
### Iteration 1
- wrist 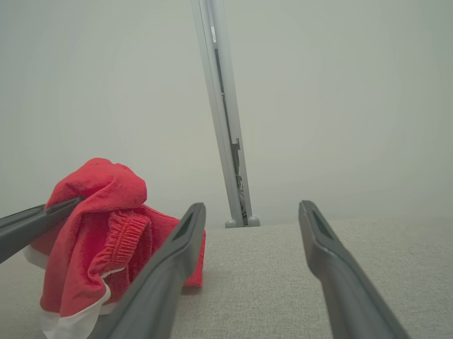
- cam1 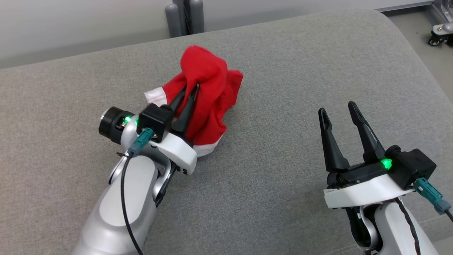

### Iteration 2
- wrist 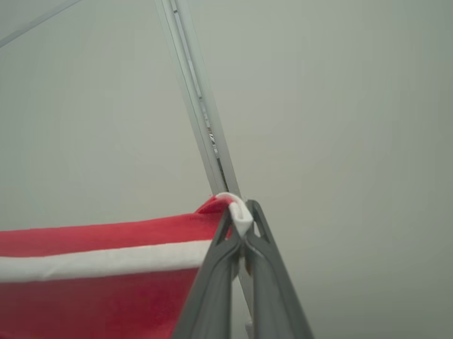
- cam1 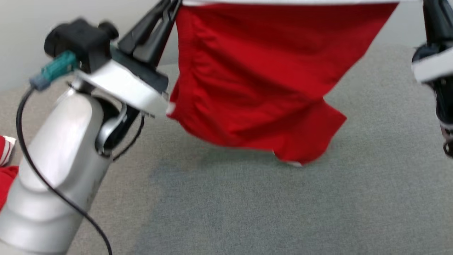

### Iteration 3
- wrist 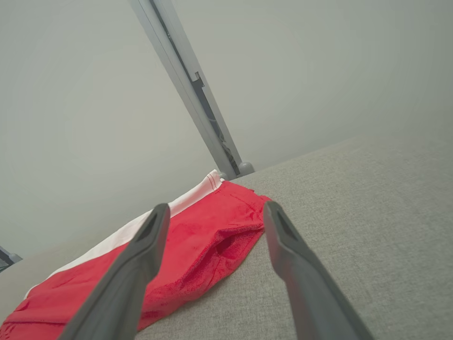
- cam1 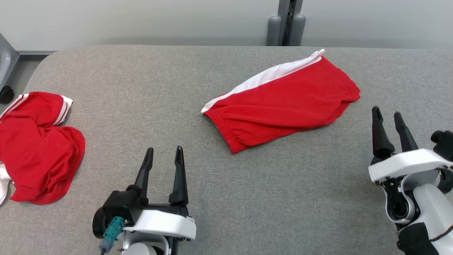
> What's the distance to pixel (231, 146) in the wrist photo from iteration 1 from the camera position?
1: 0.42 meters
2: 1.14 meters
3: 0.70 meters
3: 0.70 meters
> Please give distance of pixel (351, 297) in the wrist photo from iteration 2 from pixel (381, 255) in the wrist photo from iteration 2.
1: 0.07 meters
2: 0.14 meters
2: 0.14 meters
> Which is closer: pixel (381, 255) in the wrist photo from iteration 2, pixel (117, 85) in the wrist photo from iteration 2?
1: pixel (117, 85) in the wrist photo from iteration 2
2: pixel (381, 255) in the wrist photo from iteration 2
2: pixel (381, 255) in the wrist photo from iteration 2
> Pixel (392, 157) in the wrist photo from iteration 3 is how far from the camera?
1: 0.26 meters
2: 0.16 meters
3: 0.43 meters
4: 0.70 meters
1: 0.26 meters
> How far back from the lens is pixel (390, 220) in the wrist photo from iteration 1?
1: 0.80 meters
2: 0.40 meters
2: 0.40 meters
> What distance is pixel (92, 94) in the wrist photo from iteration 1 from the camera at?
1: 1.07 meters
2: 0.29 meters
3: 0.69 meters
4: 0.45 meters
3: 0.69 meters
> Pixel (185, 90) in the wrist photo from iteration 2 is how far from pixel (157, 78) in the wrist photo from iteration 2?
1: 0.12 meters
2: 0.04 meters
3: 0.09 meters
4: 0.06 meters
3: 0.09 meters
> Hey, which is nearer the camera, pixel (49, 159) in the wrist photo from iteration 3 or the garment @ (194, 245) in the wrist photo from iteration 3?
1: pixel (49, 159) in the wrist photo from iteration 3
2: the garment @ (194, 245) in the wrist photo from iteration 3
2: the garment @ (194, 245) in the wrist photo from iteration 3
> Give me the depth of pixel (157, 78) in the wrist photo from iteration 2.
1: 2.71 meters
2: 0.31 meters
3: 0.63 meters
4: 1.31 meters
3: 0.63 meters
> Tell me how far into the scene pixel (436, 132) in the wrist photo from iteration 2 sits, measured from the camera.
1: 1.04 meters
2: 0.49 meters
2: 0.49 meters
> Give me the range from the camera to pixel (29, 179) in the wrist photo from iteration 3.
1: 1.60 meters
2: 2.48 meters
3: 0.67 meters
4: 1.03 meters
3: 0.67 meters
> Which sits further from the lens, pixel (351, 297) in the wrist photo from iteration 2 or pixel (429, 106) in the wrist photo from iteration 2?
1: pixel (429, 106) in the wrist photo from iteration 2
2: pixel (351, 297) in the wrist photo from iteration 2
2: pixel (351, 297) in the wrist photo from iteration 2
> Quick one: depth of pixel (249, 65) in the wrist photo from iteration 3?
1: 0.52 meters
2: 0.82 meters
1: 0.52 meters
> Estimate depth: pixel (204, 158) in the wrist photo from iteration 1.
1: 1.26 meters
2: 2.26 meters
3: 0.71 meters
3: 0.71 meters
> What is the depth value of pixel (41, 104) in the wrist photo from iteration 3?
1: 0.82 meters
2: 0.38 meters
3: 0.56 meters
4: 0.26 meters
3: 0.56 meters
